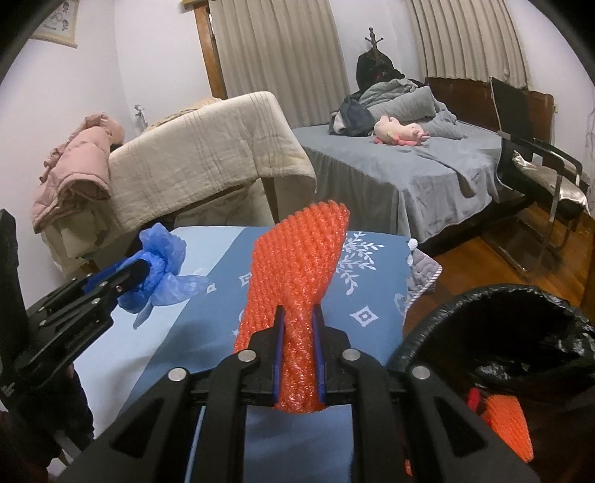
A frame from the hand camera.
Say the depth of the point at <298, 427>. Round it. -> 17 cm from the camera.
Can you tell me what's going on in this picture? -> Black grippers hold red bubble wrap and a crumpled blue piece of material over a table, with a lined bin to the right and a bed in the background.
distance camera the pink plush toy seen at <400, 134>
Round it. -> 96 cm or so.
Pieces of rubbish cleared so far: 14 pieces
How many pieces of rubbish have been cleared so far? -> 14 pieces
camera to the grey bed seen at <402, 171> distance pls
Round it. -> 73 cm from the camera.
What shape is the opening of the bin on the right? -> Round
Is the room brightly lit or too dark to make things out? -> Fairly bright, easy to make out
